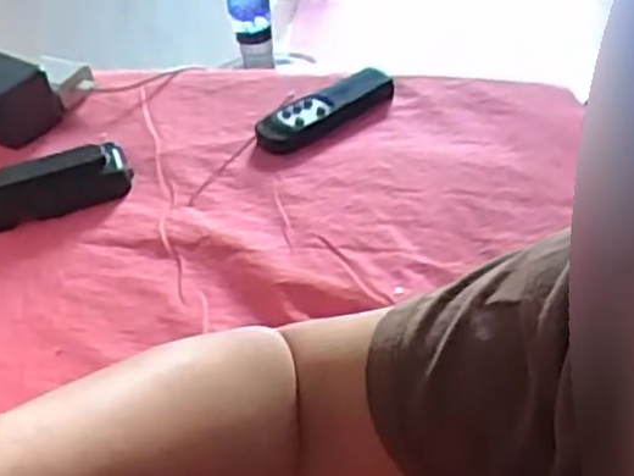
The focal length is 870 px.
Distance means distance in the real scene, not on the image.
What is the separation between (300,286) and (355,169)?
119 mm

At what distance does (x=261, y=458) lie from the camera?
0.341 m

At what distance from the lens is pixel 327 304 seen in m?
0.503

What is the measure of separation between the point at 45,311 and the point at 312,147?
0.739 ft

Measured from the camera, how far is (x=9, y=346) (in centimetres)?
51.0

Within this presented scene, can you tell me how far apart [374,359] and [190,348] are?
76mm

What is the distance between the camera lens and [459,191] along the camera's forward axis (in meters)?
0.576

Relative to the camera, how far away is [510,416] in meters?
0.312

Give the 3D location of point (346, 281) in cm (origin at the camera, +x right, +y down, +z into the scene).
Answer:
(1.8, 2.6, 51.4)

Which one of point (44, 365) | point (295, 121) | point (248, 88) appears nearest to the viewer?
point (44, 365)

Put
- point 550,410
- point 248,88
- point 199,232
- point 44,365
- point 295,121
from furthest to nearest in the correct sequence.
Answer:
point 248,88 → point 295,121 → point 199,232 → point 44,365 → point 550,410

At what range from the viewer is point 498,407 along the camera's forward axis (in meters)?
0.314

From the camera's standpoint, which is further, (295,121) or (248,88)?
(248,88)

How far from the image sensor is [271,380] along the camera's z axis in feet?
1.165

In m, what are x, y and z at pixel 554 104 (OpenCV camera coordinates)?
(0.170, -0.096, 0.629)

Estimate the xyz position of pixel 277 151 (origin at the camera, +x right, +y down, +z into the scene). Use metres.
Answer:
(-0.029, -0.063, 0.635)

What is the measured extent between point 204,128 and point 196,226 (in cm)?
12.3

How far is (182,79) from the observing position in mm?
724

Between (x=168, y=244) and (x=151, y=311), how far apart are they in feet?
0.200

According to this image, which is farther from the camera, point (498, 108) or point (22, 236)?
point (498, 108)

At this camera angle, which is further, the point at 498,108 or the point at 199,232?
the point at 498,108

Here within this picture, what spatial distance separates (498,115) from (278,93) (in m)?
0.179

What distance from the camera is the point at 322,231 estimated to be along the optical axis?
55.3 cm
